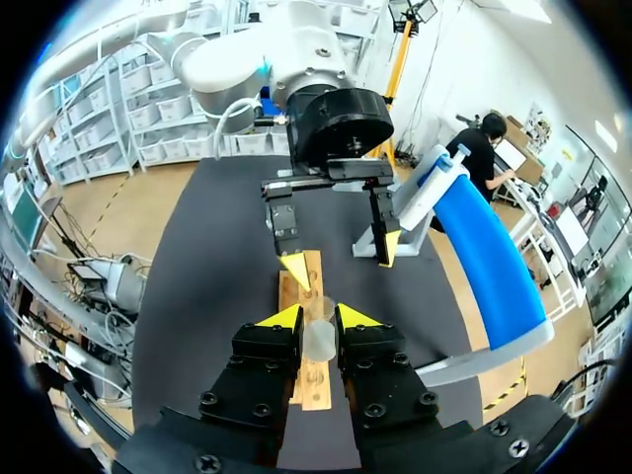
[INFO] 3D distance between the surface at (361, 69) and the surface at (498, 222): 2.136 m
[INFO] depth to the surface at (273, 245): 0.437 m
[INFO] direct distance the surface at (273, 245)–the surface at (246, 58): 0.354 m
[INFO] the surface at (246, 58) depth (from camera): 0.172 m
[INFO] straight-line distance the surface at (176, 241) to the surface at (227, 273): 0.164 m
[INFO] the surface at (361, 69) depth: 1.585 m
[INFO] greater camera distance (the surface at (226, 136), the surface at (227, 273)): the surface at (226, 136)
